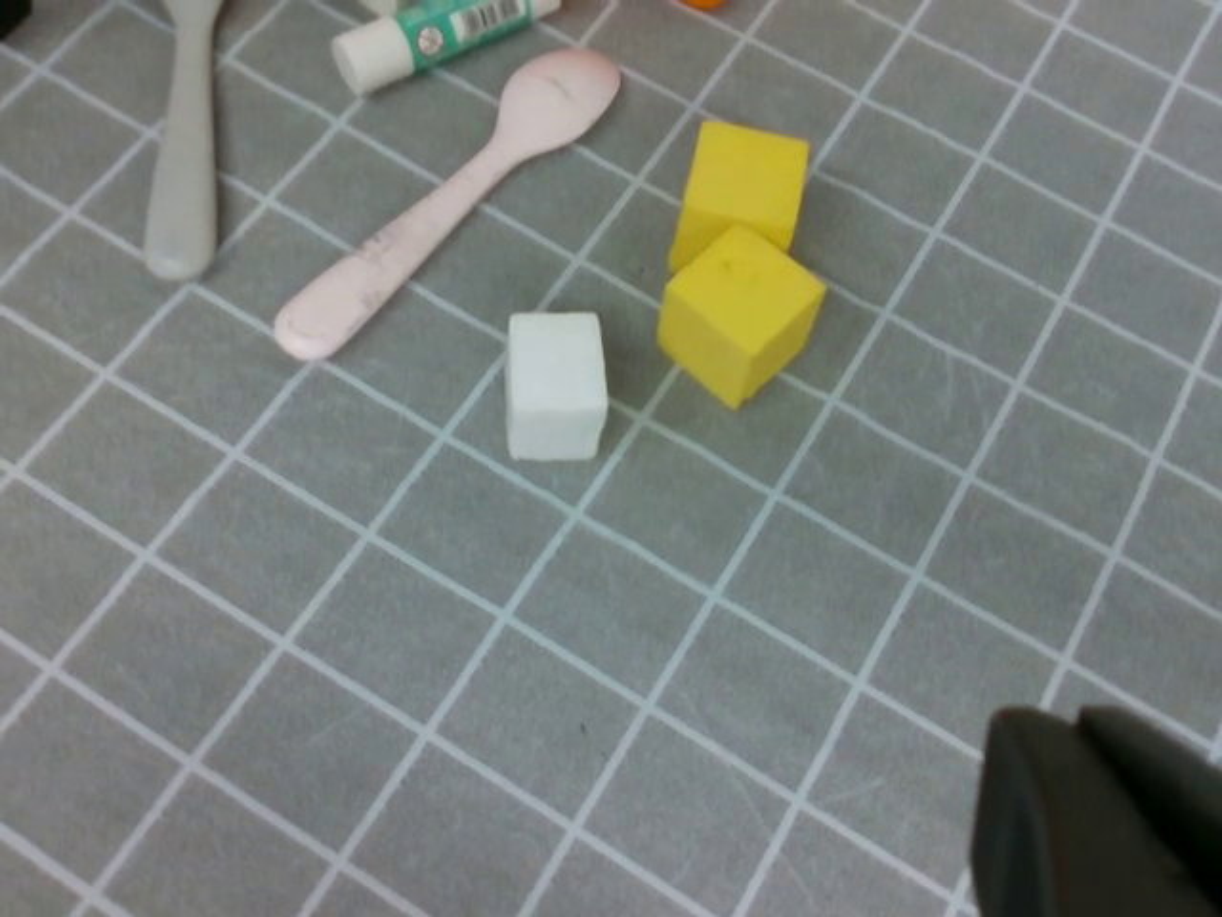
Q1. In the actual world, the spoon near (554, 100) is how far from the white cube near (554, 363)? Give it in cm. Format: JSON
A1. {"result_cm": 12.2}

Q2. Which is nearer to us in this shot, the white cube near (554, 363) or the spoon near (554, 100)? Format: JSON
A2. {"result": "white cube"}

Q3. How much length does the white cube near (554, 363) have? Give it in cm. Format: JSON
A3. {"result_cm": 4.5}

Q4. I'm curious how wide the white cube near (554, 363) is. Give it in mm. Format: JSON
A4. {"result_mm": 29}

